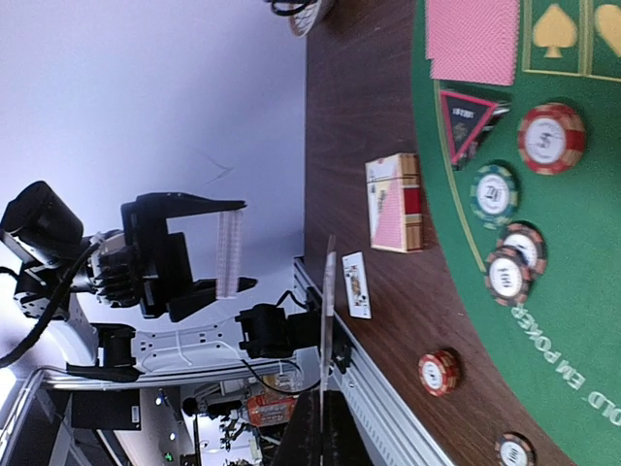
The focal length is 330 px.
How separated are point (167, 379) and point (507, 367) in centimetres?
77.2

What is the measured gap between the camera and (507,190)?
0.185 meters

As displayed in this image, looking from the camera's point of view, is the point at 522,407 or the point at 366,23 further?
the point at 366,23

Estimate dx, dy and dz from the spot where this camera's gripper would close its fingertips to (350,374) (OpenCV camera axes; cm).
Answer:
(5.3, 16.8, 38.4)

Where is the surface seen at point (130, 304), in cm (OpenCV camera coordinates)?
(-11.3, 4.5, 17.7)

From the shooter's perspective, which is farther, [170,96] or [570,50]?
[170,96]

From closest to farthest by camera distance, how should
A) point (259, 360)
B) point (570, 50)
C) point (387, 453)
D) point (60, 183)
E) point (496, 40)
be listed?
1. point (570, 50)
2. point (496, 40)
3. point (387, 453)
4. point (60, 183)
5. point (259, 360)

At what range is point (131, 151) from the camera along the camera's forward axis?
57.5 cm

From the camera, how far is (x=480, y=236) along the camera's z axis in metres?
0.220

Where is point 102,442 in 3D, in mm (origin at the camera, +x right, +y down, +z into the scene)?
(-2605, 2586, 2856)

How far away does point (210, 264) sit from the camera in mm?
701

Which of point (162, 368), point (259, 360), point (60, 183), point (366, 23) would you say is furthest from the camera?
point (259, 360)

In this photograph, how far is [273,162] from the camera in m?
0.662

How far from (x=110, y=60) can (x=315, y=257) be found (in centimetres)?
56.7

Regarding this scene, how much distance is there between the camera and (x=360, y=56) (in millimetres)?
370

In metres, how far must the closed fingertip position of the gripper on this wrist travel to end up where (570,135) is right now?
0.175

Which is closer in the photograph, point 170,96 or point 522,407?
point 522,407

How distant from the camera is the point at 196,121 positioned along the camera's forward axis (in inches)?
23.36

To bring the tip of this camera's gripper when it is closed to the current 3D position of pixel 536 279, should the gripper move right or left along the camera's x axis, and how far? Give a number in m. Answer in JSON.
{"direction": "right", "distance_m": 0.137}

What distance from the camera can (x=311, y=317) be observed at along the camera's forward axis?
0.551 m

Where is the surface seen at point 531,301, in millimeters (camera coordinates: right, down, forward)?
(139, 45, 177)

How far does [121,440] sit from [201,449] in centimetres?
108.8

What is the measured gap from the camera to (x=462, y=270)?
0.244 metres

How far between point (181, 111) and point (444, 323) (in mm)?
580

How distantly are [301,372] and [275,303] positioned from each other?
0.194 meters

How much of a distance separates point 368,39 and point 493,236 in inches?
10.81

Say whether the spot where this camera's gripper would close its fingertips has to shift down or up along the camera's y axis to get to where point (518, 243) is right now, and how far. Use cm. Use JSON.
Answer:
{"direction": "up", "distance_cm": 4.7}
